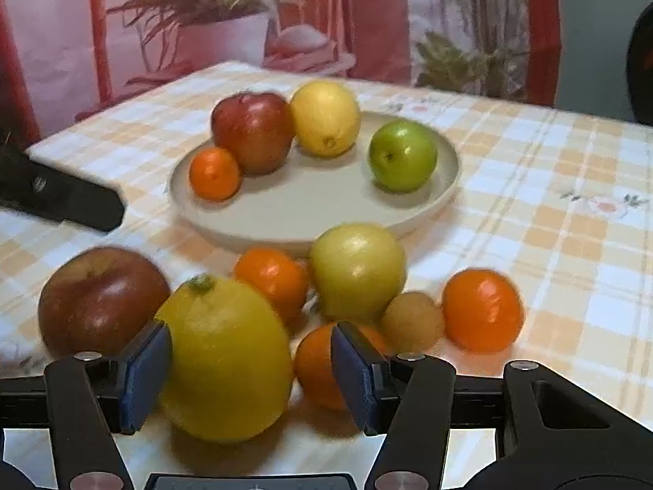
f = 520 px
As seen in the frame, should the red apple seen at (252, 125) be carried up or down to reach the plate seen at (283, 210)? Down.
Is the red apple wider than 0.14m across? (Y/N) N.
